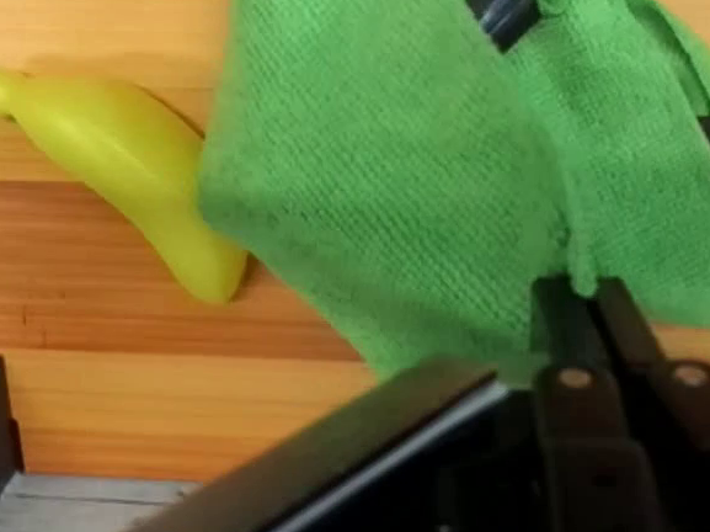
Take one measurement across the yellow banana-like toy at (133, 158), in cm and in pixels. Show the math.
Physical span: about 3.4 cm
Endpoints: (101, 196), (175, 109)
Span in the image = sqrt((175 - 101)^2 + (196 - 109)^2) = 114 px
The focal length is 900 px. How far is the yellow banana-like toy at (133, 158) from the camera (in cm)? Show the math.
Depth = focal length * physical span / span in the image = 900 * 3.4 / 114 = 26.8 cm
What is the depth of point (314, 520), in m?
0.096
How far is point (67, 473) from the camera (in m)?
0.324
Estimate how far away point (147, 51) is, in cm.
27.2
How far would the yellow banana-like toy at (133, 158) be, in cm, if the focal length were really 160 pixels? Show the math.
Depth = focal length * physical span / span in the image = 160 * 3.4 / 114 = 4.8 cm
